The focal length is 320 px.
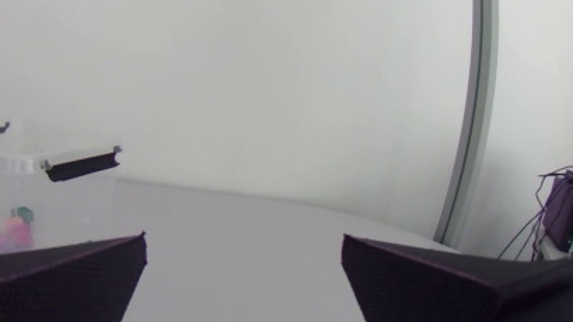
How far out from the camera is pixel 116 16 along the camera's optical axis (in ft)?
2.12

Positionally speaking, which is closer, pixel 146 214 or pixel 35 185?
pixel 35 185

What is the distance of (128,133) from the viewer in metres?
0.72

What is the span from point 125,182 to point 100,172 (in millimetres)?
433

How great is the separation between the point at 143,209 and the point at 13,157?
403mm

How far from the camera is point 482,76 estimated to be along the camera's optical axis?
0.61m

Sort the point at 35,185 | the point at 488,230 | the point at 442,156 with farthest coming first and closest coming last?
1. the point at 488,230
2. the point at 442,156
3. the point at 35,185

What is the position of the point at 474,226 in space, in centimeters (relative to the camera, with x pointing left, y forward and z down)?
(-67.9, 98.5, 22.8)

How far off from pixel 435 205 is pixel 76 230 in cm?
94.7

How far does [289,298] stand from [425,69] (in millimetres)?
730

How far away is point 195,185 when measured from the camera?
2.561 ft

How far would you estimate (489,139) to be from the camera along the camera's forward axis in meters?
0.92

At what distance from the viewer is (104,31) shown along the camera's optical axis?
0.65 m

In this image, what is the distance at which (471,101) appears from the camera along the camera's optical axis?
0.64 meters

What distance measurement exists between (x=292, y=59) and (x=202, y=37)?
0.735 ft

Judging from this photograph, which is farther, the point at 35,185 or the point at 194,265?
the point at 194,265

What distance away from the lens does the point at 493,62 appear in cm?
58.7

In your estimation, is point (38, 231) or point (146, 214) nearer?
point (38, 231)

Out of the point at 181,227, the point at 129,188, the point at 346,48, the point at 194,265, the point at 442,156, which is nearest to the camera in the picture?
the point at 194,265

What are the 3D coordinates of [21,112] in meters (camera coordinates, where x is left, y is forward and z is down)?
(0.716, 0.642, -0.136)

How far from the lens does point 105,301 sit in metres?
0.07

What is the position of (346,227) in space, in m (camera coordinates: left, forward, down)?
(-0.137, 0.700, 0.149)

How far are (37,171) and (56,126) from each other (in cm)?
60.1
